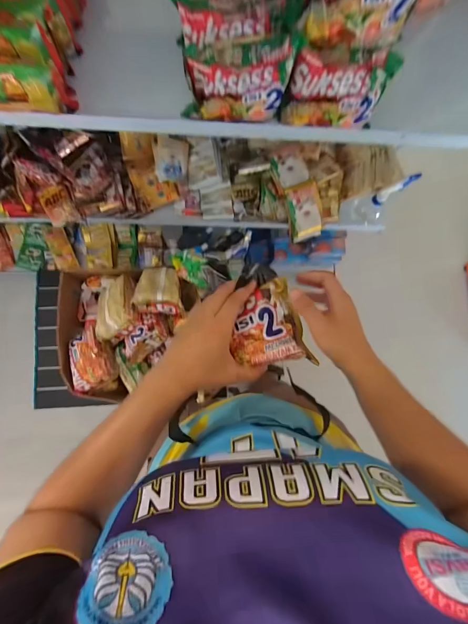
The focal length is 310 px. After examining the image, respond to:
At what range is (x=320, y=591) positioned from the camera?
173 millimetres

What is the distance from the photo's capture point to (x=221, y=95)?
1.392ft

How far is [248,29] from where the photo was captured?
0.403 meters

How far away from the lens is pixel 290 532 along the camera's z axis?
0.664 feet

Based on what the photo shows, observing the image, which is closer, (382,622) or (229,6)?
(382,622)

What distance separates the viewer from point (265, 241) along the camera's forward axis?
1209mm

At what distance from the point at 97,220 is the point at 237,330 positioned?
67.3 cm

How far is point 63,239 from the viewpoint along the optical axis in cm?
115.7

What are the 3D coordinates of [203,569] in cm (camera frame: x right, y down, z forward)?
(-1.8, 15.6, 18.6)

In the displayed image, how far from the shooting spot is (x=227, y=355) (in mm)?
346

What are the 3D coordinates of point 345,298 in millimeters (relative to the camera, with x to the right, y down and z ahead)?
(135, -16, 371)

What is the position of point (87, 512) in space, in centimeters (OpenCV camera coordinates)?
(-14.9, 20.4, 31.1)

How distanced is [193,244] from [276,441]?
0.904 meters

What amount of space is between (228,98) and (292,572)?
519mm

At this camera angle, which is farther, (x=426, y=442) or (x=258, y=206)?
(x=258, y=206)

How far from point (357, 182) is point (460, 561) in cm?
87.8

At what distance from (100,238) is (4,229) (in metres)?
0.359

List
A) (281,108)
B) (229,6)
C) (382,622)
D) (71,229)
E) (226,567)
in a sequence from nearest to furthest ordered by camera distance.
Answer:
(382,622)
(226,567)
(229,6)
(281,108)
(71,229)

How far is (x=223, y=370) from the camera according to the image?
34.2 centimetres

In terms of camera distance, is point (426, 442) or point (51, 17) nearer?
point (426, 442)

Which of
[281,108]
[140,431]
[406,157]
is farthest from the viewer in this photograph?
[406,157]

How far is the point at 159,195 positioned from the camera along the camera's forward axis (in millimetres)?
821

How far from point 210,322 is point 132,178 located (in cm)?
62.4
